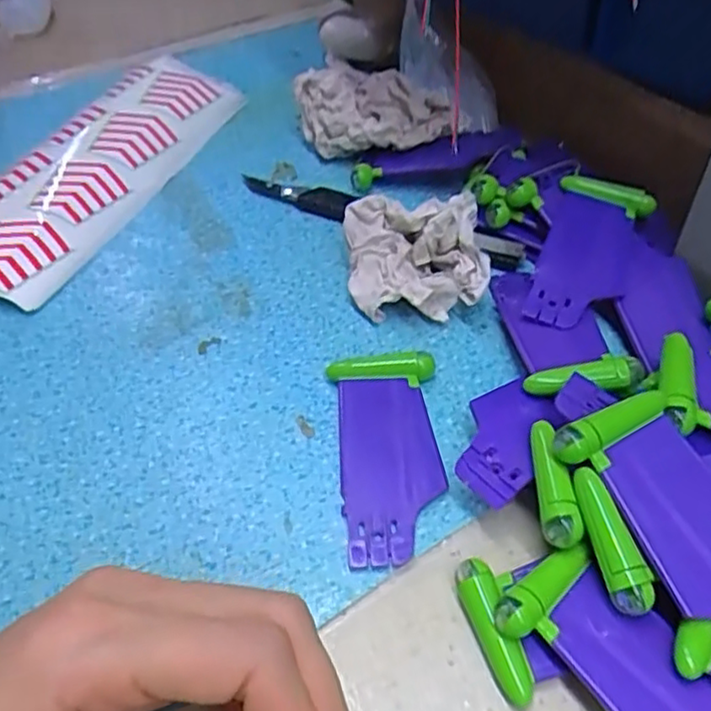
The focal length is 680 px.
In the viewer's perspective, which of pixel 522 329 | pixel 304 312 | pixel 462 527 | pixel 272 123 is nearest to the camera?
pixel 462 527

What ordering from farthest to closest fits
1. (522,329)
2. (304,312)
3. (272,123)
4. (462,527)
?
(272,123)
(304,312)
(522,329)
(462,527)

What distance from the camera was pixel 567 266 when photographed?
299 mm

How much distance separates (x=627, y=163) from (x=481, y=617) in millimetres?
237

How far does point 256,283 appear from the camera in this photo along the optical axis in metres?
0.334

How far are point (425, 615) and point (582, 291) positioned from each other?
5.99 inches

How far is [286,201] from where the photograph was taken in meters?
0.376

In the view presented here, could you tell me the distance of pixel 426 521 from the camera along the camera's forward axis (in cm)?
24.3

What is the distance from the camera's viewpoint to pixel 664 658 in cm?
19.6

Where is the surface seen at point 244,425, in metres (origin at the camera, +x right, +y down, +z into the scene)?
(-0.045, 0.028, 0.273)

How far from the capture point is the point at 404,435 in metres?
0.262

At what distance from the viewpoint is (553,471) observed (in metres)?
0.223

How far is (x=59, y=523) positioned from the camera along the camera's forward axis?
0.249 metres

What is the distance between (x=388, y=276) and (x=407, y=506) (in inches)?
4.39

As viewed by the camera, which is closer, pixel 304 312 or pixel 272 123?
pixel 304 312

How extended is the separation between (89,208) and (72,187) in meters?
0.014

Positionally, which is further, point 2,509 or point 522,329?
point 522,329

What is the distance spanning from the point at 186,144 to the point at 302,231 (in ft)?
0.353

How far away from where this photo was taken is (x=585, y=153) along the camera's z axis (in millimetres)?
355

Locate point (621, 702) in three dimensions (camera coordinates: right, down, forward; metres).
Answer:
(0.075, 0.098, 0.191)

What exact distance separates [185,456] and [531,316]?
153 mm

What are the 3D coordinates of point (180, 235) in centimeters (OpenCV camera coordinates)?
(-9.2, -6.3, 35.8)

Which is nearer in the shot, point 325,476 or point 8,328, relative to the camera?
point 325,476
